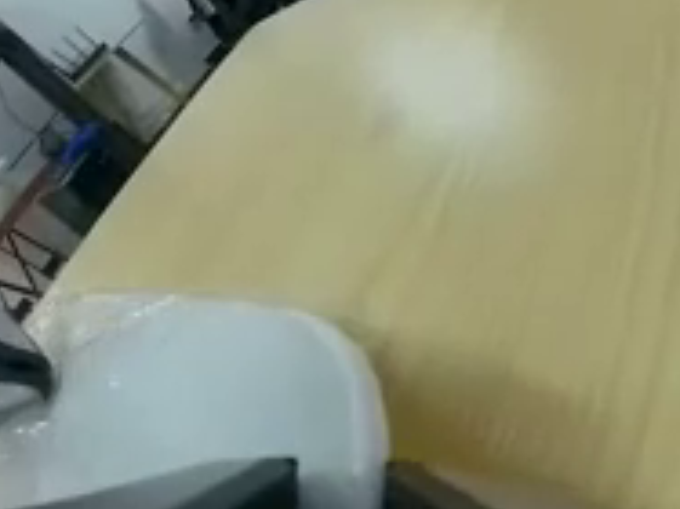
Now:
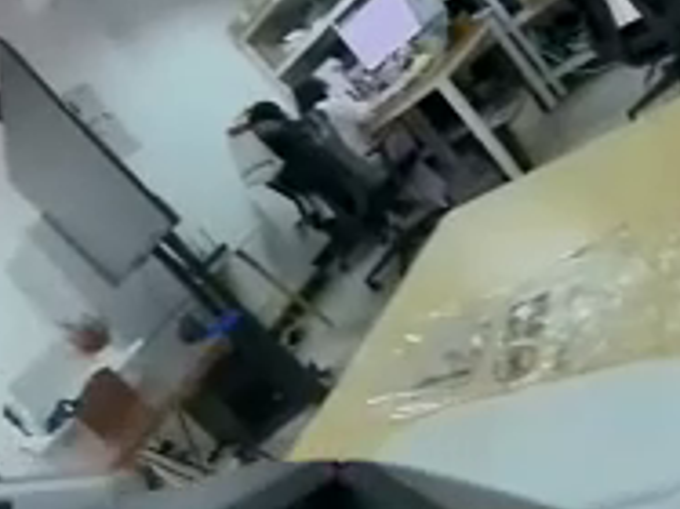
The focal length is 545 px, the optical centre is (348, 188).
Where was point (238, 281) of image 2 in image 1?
[120, 84]
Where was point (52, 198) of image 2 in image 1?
out of view
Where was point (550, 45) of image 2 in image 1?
out of view
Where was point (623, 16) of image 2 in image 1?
out of view
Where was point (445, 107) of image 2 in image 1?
out of view
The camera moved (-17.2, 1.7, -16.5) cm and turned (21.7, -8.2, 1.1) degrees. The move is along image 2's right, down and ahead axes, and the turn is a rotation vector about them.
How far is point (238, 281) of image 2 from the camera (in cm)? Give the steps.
In image 1: (120, 84)
Lens distortion: too large to triangulate
Estimated depth ≈ 328.8 cm
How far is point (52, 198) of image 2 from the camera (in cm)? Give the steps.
In image 1: out of view, so can't triangulate
Estimated depth ≈ 196.1 cm
